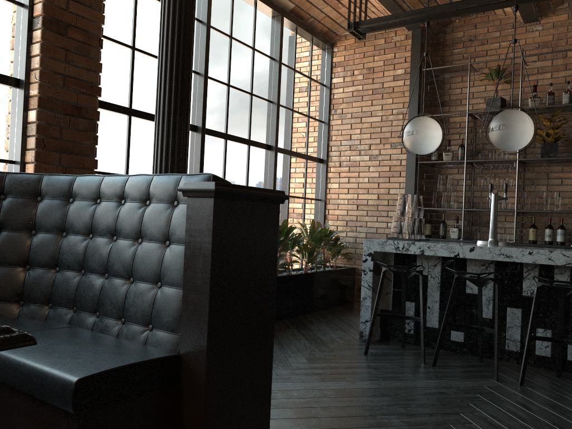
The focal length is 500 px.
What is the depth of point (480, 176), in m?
5.74
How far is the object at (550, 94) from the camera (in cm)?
549.4
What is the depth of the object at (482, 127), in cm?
579.3
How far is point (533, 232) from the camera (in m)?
5.50
